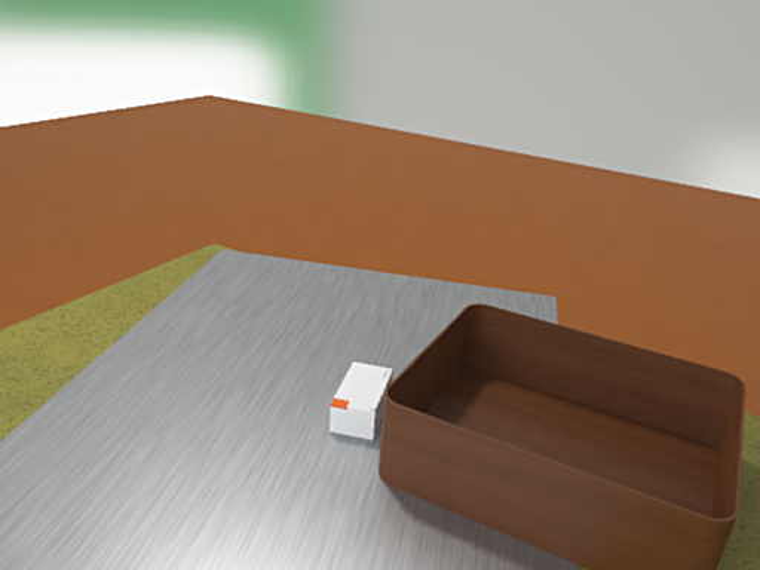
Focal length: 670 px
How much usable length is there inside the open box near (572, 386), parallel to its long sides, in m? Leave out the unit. 0.20
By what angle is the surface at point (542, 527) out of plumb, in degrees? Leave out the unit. 0
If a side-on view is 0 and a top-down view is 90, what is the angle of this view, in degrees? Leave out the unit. 25
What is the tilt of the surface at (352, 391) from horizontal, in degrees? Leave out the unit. 0
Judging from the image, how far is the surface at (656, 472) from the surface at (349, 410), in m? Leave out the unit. 0.22
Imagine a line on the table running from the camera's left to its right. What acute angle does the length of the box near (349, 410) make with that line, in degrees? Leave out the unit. 76
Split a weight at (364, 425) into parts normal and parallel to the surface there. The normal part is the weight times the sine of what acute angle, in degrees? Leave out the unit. 0
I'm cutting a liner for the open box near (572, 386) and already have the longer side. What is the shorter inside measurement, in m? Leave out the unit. 0.16
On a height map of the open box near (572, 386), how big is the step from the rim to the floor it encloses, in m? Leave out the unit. 0.06
